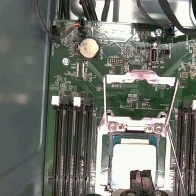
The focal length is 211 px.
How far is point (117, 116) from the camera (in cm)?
21.1
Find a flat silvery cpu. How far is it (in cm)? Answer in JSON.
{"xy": [133, 161], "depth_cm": 20.6}
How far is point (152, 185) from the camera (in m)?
0.126
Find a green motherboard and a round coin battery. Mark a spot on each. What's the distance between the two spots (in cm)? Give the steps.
Green motherboard: pixel (124, 42), depth ≈ 21.8 cm
Round coin battery: pixel (88, 47), depth ≈ 21.1 cm
Difference across the image ≈ 3.7 cm
Depth difference = 21.8 − 21.1 = 0.7 cm
Total distance = √(difference across the image² + depth difference²) = √(3.7² + 0.7²) = 3.8 cm
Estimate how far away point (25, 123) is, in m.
0.174
